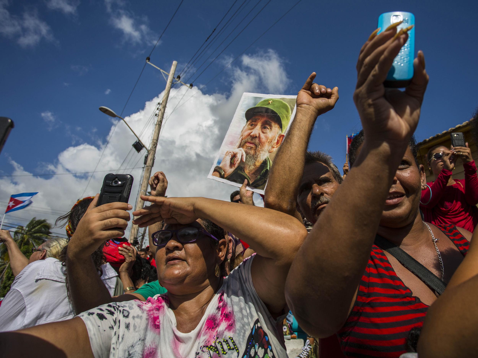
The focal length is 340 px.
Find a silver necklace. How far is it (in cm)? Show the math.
Location: (437, 250)
Endpoints: (424, 221), (442, 280)
Size in pixels = sqrt((442 - 424)^2 + (280 - 221)^2) = 62 px
Real size ≈ 11.8 cm
Distance = focal length * real size / size in pixels = 340 * 11.8 / 62 = 64.7 cm
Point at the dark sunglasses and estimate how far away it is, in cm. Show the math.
Location: (180, 236)
Endpoints: (152, 238), (216, 238)
Size in pixels = 216 - 152 = 64 px
Real size ≈ 13.8 cm
Distance = focal length * real size / size in pixels = 340 * 13.8 / 64 = 73.3 cm
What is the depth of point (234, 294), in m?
0.658
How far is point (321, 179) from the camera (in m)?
0.778
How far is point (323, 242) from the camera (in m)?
0.414
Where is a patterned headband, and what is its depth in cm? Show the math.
Location: (69, 224)
Endpoints: (68, 240), (87, 196)
Size in pixels = sqrt((87 - 68)^2 + (240 - 196)^2) = 48 px
Real size ≈ 13.7 cm
Distance = focal length * real size / size in pixels = 340 * 13.7 / 48 = 97.0 cm
